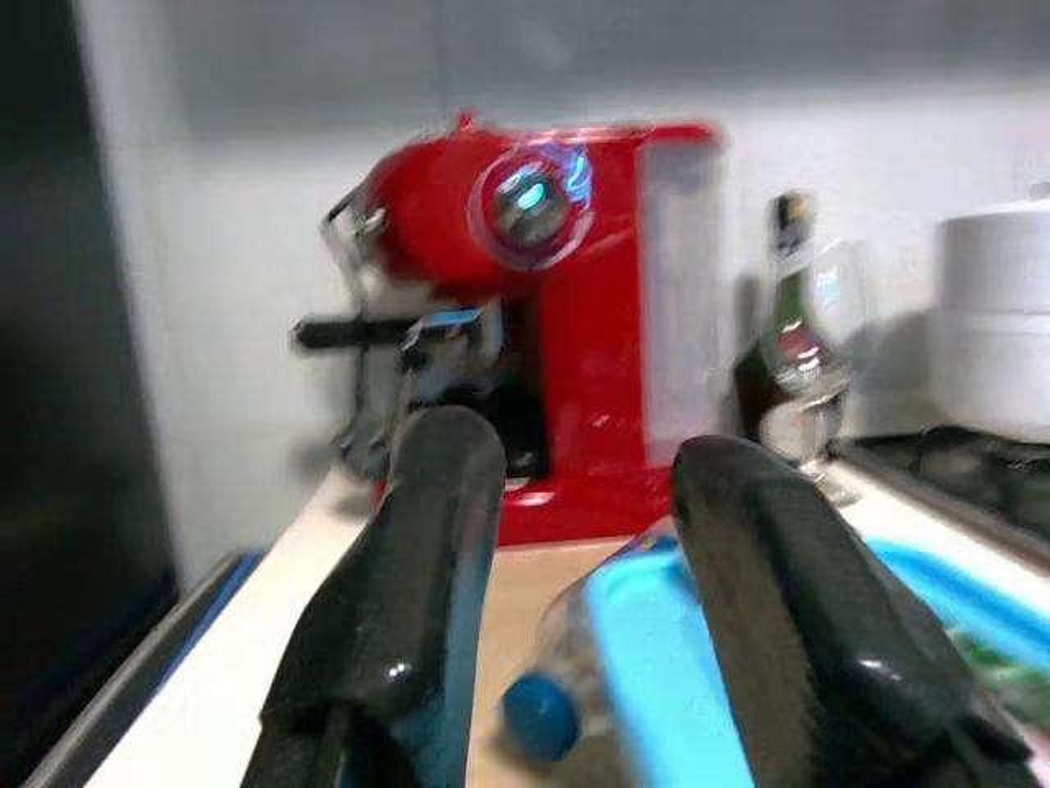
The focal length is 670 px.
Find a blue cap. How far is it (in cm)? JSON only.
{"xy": [542, 721], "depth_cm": 22.3}
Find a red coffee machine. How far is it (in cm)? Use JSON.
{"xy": [560, 247], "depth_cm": 42.3}
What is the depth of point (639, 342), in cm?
44.2
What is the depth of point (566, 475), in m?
0.455
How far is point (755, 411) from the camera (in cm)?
58.2
